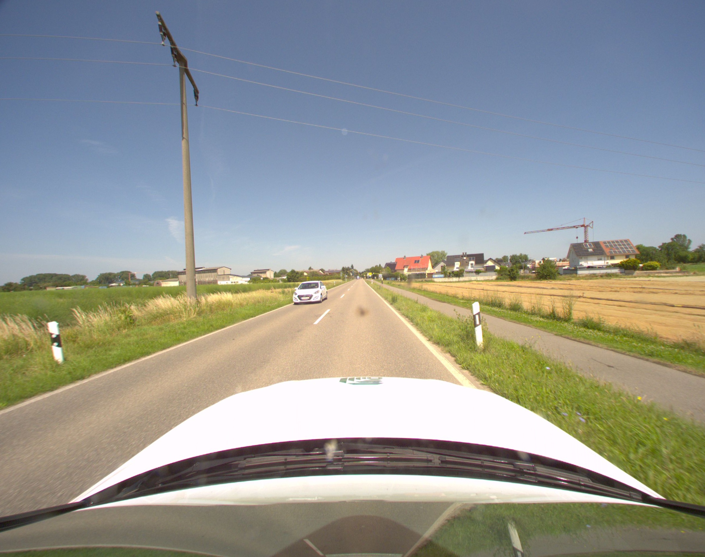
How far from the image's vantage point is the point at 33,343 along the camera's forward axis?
673 centimetres

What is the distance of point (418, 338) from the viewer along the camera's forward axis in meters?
6.48

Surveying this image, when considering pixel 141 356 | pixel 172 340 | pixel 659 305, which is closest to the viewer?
pixel 141 356

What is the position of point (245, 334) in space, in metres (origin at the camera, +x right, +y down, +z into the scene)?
(-3.33, 1.68, 7.85)

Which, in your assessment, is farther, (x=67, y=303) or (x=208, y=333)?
(x=67, y=303)

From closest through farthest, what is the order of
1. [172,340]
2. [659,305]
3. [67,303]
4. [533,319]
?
[172,340] < [533,319] < [67,303] < [659,305]

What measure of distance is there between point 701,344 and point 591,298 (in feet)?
53.2

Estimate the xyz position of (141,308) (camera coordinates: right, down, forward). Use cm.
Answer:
(-840, 122, 1025)

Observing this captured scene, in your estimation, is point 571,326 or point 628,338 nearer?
point 628,338

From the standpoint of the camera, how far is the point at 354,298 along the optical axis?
19.1m

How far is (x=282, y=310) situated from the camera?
44.4ft

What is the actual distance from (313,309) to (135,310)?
7.16 metres

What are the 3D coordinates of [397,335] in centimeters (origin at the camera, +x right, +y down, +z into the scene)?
(104, 150, 685)

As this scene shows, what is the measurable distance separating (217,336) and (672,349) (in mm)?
11511

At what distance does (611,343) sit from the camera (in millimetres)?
6921

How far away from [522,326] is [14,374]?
13.3 meters

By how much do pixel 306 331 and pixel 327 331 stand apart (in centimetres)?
59

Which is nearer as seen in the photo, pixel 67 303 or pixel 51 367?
pixel 51 367

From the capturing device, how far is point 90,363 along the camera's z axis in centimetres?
504

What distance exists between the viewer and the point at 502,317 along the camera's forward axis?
11726 mm

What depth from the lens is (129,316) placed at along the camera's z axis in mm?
9677

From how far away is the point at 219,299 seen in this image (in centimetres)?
1361

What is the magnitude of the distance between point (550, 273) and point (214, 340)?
95.5 meters
